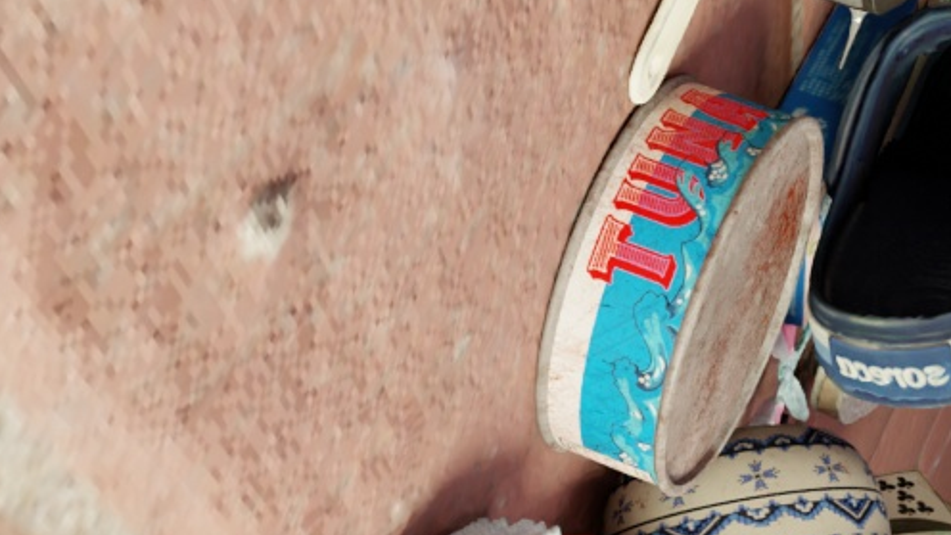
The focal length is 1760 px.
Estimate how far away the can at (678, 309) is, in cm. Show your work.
Opposite edges: (737, 96), (614, 469)
Real size ≈ 12.8 cm
Apparent size = √((737 − 614)² + (469 − 96)²) = 393 px
Distance from the camera = focal length × real size / apparent size = 1760 × 12.8 / 393 = 57.3 cm
